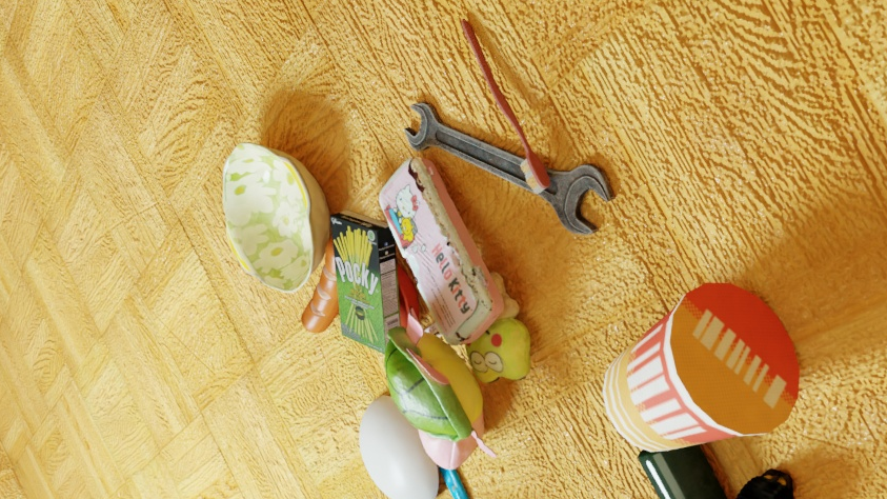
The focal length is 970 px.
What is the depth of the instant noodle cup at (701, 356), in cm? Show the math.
Endpoints: (605, 372), (799, 371)
True size ≈ 16.0 cm
Size in the image = sqrt((799 - 605)^2 + (372 - 371)^2) = 194 px
Depth = focal length * true size / size in the image = 970 * 16.0 / 194 = 80.0 cm
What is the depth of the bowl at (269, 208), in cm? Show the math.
Endpoints: (273, 149), (274, 289)
True size ≈ 17.4 cm
Size in the image = sqrt((274 - 273)^2 + (289 - 149)^2) = 140 px
Depth = focal length * true size / size in the image = 970 * 17.4 / 140 = 120.6 cm
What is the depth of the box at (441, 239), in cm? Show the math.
Endpoints: (395, 171), (482, 334)
True size ≈ 18.9 cm
Size in the image = sqrt((482 - 395)^2 + (334 - 171)^2) = 185 px
Depth = focal length * true size / size in the image = 970 * 18.9 / 185 = 99.1 cm
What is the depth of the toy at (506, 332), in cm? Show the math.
Endpoints: (495, 272), (499, 378)
True size ≈ 11.1 cm
Size in the image = sqrt((499 - 495)^2 + (378 - 272)^2) = 106 px
Depth = focal length * true size / size in the image = 970 * 11.1 / 106 = 101.6 cm
